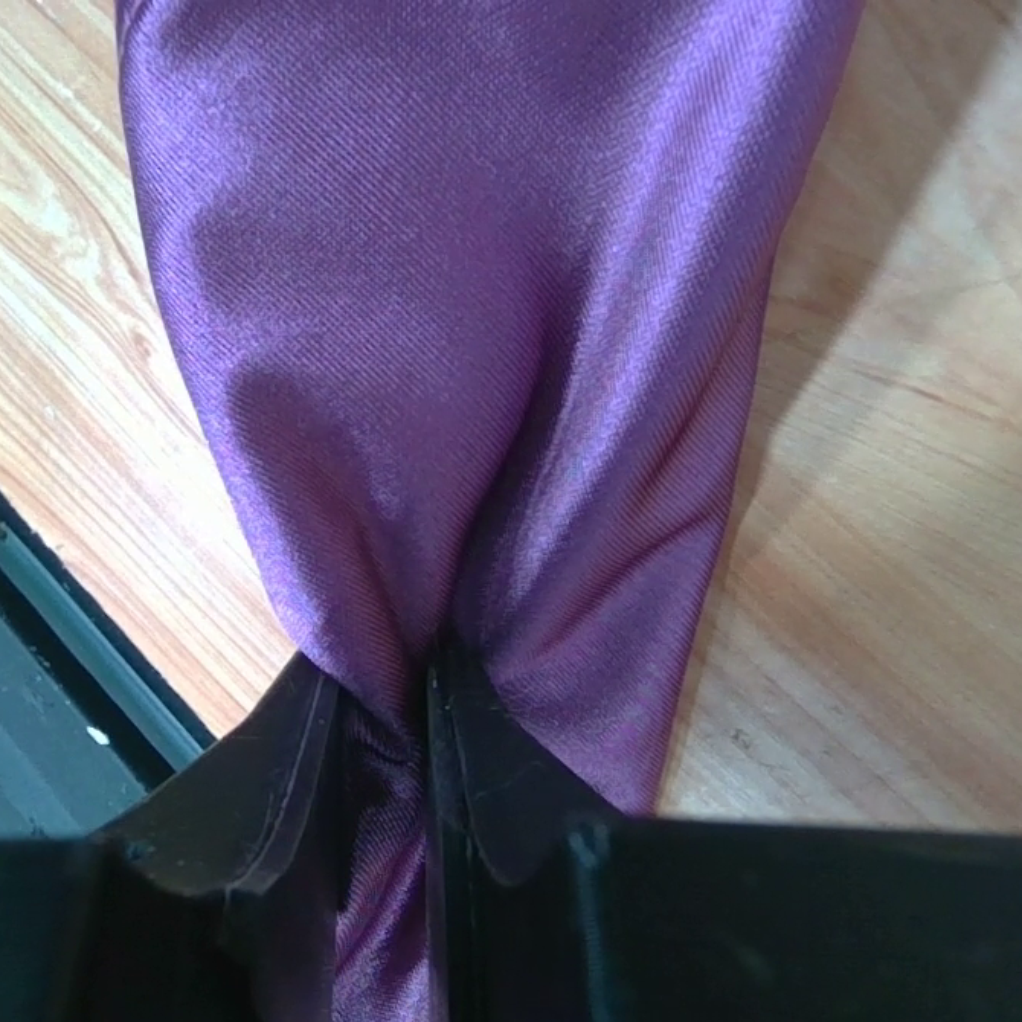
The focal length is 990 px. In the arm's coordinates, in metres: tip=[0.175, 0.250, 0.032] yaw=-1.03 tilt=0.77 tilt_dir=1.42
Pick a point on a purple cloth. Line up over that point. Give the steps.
Purple cloth: pixel (464, 188)
Spot straight below the gripper: (453, 606)
Offset right in the picture ≈ 0.015 m
Offset up in the picture ≈ 0.067 m
Picture right, in the arm's axes = (cos(yaw), sin(yaw)) = (cos(-1.03), sin(-1.03)) = (0.515, -0.857)
Picture up, in the arm's axes = (-sin(yaw), cos(yaw)) = (0.857, 0.515)
Move = offset right × picture right + offset up × picture up = 0.015 × (0.515, -0.857) + 0.067 × (0.857, 0.515) = (0.065, 0.022) m
Goal = tip + move = (0.175, 0.250) + (0.065, 0.022) = (0.240, 0.272) m
Distance to move = √(0.065² + 0.022²) = 0.069 m
Already lined up (within 0.02 m)? 0.069 ≥ 0.02, so no
